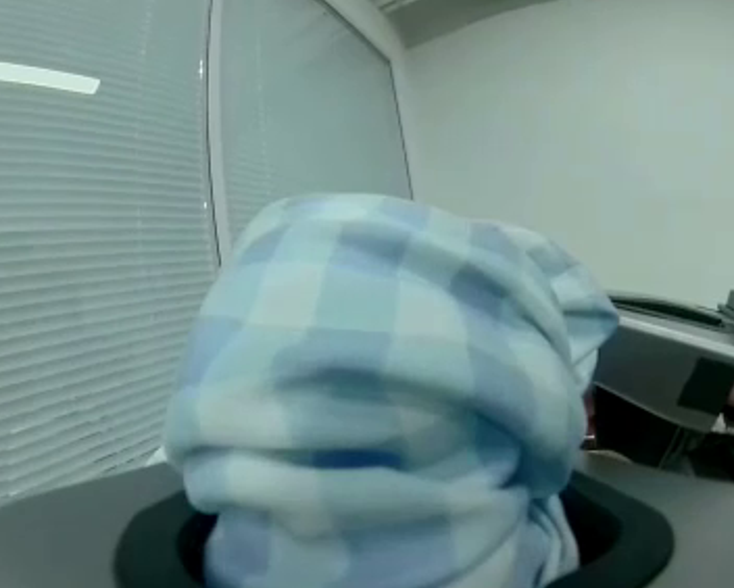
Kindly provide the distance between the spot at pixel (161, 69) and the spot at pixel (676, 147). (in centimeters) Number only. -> 186.0
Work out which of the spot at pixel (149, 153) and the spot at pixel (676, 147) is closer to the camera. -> spot at pixel (149, 153)
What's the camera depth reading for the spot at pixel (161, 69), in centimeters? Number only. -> 52.0
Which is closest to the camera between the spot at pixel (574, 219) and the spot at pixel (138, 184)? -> spot at pixel (138, 184)
